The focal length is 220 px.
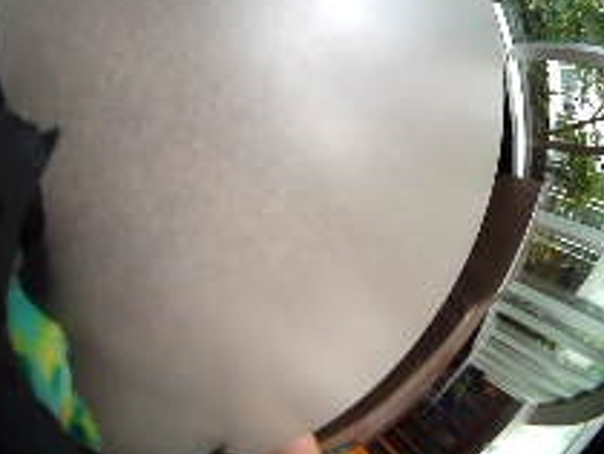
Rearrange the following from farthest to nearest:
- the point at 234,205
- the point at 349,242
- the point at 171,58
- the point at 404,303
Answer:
the point at 404,303, the point at 349,242, the point at 234,205, the point at 171,58

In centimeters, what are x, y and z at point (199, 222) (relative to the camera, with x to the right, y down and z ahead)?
(-3.0, 0.0, 6.1)

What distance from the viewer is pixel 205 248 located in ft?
0.215

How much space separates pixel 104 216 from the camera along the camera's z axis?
48 mm

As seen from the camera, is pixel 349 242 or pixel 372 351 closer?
pixel 349 242

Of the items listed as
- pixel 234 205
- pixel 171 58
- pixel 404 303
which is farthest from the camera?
pixel 404 303

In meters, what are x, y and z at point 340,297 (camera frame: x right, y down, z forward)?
(0.019, 0.035, 0.108)

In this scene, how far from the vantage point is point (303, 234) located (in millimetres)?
81

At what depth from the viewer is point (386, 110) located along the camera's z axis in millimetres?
76

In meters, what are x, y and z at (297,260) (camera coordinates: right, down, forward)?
(-0.002, 0.013, 0.085)

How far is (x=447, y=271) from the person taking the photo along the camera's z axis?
16.0 centimetres

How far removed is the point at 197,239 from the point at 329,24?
83 millimetres

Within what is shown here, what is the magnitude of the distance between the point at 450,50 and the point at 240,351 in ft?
0.630

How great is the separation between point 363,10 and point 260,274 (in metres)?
0.109

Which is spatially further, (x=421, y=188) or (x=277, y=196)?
(x=421, y=188)

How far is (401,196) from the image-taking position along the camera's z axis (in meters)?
0.099

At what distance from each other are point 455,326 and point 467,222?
0.597 meters

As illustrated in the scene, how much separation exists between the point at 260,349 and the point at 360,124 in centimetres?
10.8

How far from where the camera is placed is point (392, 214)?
101 millimetres

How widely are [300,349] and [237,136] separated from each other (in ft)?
0.362

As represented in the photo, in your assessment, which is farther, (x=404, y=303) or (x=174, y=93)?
(x=404, y=303)

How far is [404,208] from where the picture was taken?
103 millimetres

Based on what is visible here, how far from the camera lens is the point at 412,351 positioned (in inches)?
21.77
